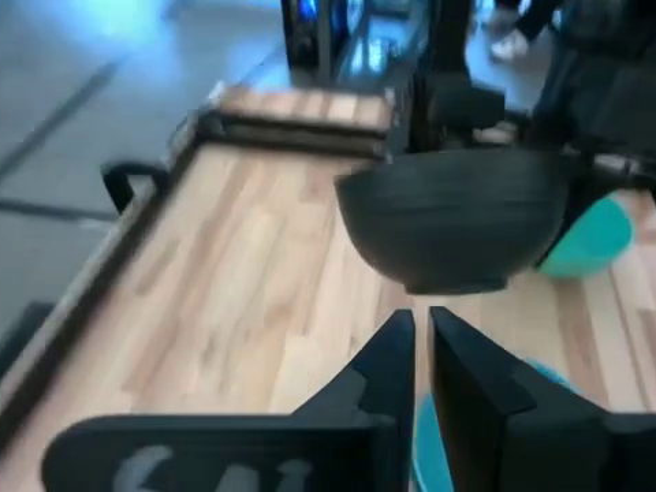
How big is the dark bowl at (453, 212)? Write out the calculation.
True size: about 10.8 cm
Edges: (346, 227), (562, 216)
Size in pixels = sqrt((562 - 346)^2 + (227 - 216)^2) = 216 px
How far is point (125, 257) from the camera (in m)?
0.561
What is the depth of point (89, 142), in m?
2.102
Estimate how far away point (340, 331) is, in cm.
50.5
